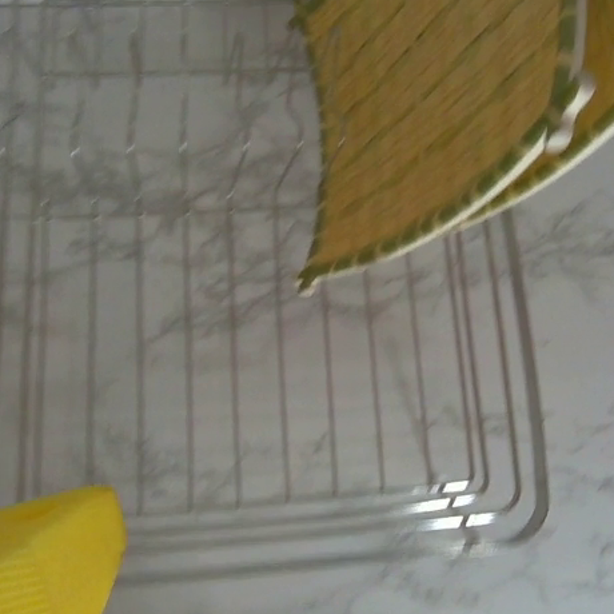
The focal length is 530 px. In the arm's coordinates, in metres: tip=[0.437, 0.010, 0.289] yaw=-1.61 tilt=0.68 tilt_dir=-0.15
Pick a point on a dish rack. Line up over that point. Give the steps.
Dish rack: pixel (140, 351)
Spot straight below the gripper: (349, 461)
Offset right in the picture ≈ -0.145 m
Offset up in the picture ≈ 0.073 m
Picture right, in the arm's axes = (cos(yaw), sin(yaw)) = (cos(-1.61), sin(-1.61)) = (-0.039, -0.999)
Picture up, in the arm's axes = (-sin(yaw), cos(yaw)) = (0.999, -0.039)
Move = offset right * picture right + offset up * picture up = -0.145 * (-0.039, -0.999) + 0.073 * (0.999, -0.039) = (0.079, 0.142) m
Target = tip + move = (0.437, 0.010) + (0.079, 0.142) = (0.516, 0.152) m
Length of the move = sqrt(0.079^2 + 0.142^2) = 0.162 m
Lined up already (within 0.02 m)? 0.162 >= 0.02, so no
